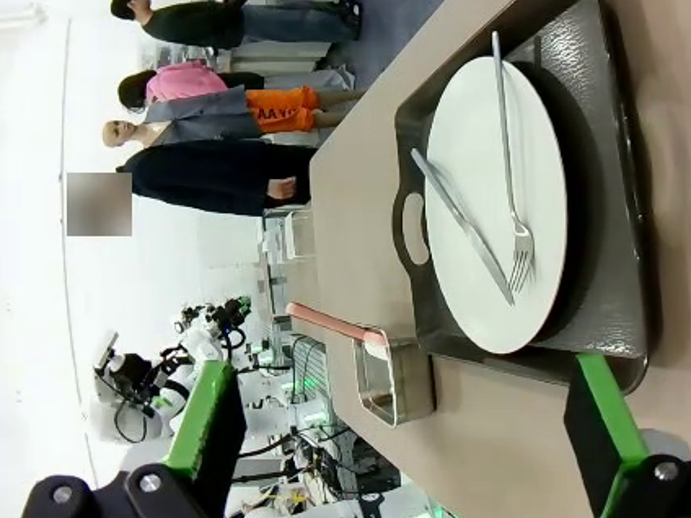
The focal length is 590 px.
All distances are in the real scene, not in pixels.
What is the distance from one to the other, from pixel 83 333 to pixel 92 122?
1.834m

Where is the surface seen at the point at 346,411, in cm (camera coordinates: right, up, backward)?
(-0.3, -32.0, -121.8)

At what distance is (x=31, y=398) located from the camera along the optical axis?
14.632 feet

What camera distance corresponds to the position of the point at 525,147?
432 millimetres

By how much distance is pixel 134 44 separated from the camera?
16.684 feet

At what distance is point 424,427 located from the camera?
0.769m

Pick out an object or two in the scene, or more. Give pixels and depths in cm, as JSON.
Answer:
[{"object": "plate", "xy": [497, 209], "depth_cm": 49.6}]

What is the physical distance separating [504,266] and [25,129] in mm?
5258

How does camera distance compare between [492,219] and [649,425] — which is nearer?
[649,425]

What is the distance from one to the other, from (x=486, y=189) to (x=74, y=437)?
5.012 metres

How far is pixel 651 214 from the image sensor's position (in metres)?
0.334

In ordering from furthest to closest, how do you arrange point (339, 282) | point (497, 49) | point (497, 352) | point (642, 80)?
point (339, 282) > point (497, 352) > point (497, 49) > point (642, 80)

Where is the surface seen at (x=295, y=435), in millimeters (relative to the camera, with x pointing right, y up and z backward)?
(-214, -726, -2361)

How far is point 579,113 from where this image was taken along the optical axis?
15.23 inches

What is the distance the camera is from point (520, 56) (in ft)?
1.479

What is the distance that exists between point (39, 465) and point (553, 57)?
5.267 m

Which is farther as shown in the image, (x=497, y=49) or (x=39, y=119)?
(x=39, y=119)

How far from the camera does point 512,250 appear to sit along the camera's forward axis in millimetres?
483
